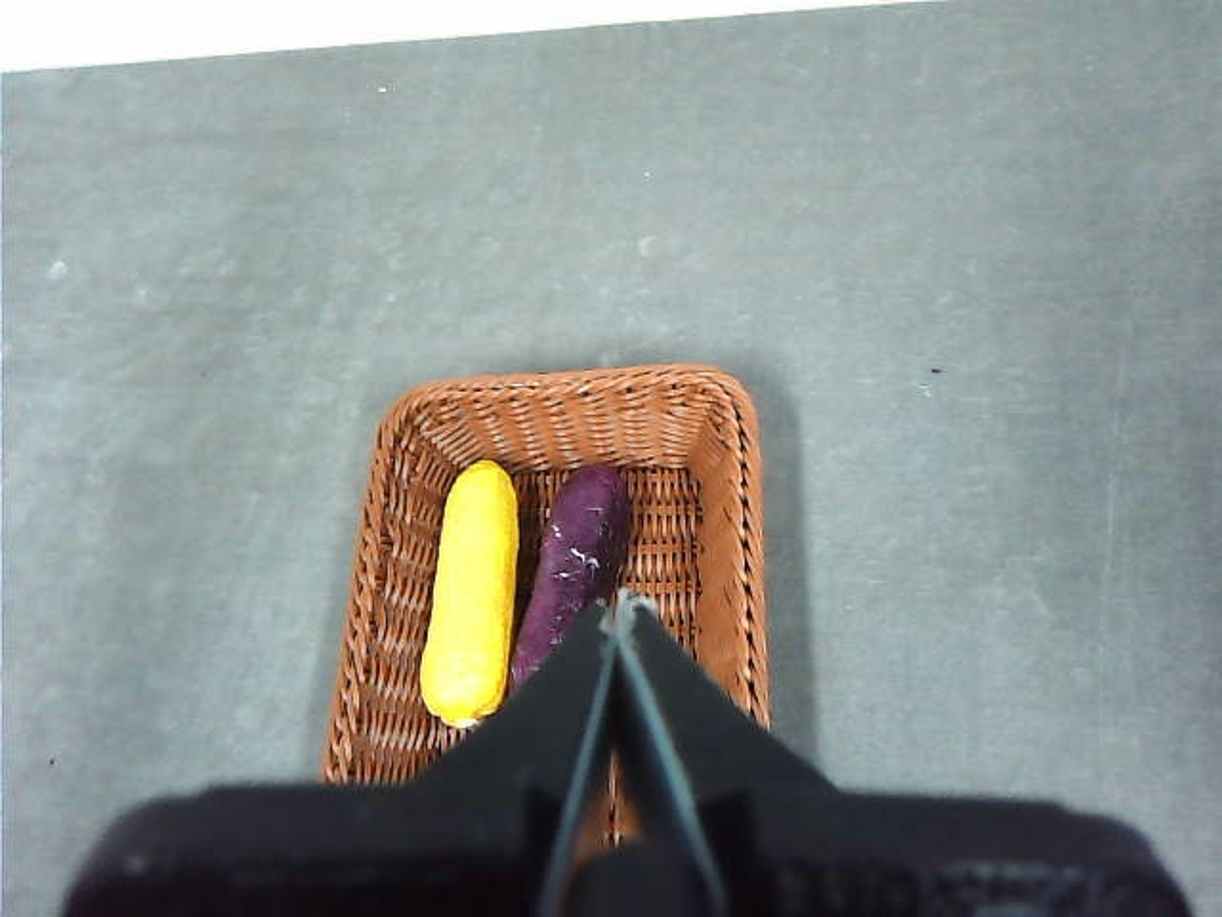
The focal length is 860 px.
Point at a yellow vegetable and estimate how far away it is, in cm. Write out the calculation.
Position in the image: (464, 667)
Opposite edges: (457, 724), (490, 461)
Apparent size = √((490 - 457)² + (724 - 461)²) = 265 px
Physical size ≈ 12.9 cm
Depth = focal length × physical size / apparent size = 860 × 12.9 / 265 = 41.9 cm
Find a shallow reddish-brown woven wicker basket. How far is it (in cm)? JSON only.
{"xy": [676, 425], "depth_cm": 44.3}
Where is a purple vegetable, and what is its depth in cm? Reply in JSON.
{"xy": [583, 553], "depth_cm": 40.5}
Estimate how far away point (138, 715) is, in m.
0.462
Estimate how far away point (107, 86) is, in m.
0.662
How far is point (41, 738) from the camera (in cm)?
46.4
